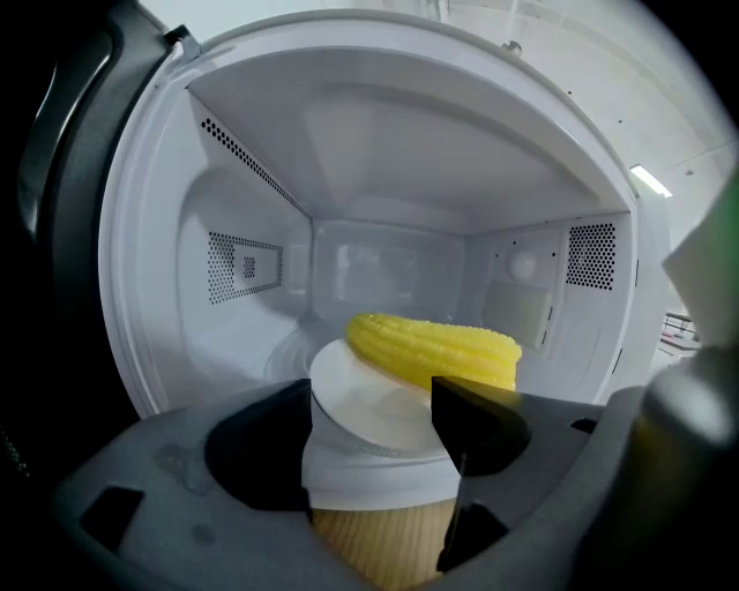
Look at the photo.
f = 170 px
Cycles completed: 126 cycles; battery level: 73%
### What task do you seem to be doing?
I seem to be putting food into a microwave or taking it out.

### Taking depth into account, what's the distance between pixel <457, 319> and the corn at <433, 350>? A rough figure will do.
23 centimetres

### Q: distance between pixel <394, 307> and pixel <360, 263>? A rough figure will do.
10 centimetres

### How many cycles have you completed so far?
I have completed 126 cycles.

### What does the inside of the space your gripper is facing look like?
It is a white microwave interior with small vent holes in its side walls.

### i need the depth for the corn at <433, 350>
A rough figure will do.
12 centimetres

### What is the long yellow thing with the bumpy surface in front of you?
An ear of corn

